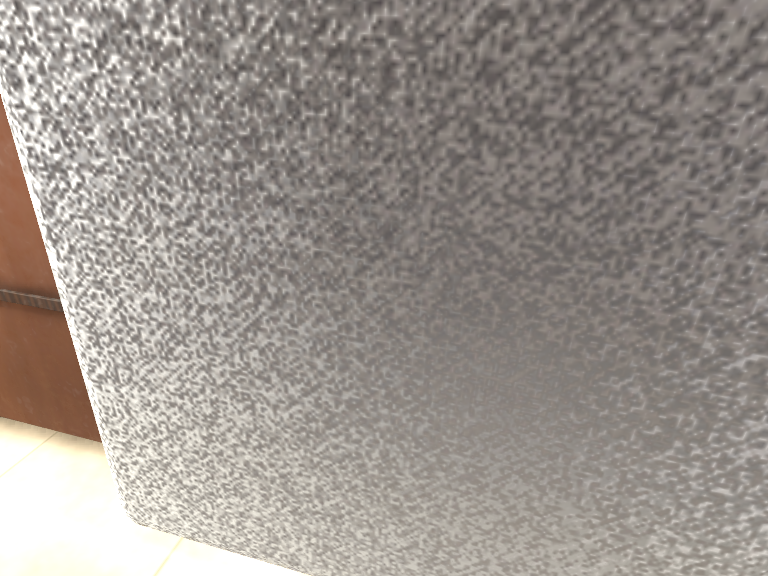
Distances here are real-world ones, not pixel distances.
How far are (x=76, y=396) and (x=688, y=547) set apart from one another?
1.411 metres

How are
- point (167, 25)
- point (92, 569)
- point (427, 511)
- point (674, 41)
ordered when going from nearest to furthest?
point (674, 41), point (167, 25), point (427, 511), point (92, 569)

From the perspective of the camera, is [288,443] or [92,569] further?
[92,569]

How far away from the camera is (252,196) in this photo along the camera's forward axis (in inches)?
9.54

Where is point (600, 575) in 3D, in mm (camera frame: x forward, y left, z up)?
(288, -133, -176)

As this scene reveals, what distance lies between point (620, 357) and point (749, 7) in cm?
14.6

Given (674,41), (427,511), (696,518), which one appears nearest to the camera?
(674,41)

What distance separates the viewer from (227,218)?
0.825 feet

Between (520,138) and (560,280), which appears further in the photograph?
(560,280)

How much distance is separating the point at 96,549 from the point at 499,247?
4.444 ft

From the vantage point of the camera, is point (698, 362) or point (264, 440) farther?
point (264, 440)

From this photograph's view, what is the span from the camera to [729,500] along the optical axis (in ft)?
0.799

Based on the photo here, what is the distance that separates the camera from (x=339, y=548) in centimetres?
34.3

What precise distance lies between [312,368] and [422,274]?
9.3cm

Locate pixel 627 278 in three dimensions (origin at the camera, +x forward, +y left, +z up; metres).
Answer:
(0.210, -0.109, 0.004)

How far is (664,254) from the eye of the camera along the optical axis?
202 millimetres

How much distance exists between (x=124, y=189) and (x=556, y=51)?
229 millimetres

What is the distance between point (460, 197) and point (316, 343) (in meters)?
0.118

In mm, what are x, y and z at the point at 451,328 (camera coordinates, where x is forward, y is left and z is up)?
(244, -35, -21)

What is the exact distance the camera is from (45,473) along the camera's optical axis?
4.383 ft

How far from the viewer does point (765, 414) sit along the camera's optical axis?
8.66 inches

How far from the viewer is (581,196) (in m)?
0.201

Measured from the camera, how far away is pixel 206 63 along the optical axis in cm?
22.0
